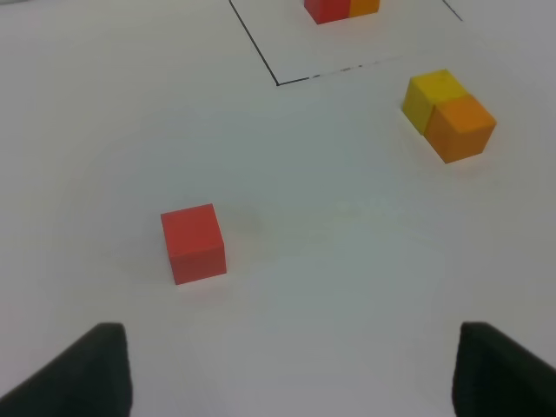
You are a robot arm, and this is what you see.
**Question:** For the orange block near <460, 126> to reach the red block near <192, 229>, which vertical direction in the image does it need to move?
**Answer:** Down.

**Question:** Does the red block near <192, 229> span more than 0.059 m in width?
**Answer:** No.

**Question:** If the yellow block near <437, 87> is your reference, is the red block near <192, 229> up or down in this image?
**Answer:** Down.

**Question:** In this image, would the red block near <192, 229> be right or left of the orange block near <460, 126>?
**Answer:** Left.

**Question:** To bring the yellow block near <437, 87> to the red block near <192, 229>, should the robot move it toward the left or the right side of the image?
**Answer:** Left.

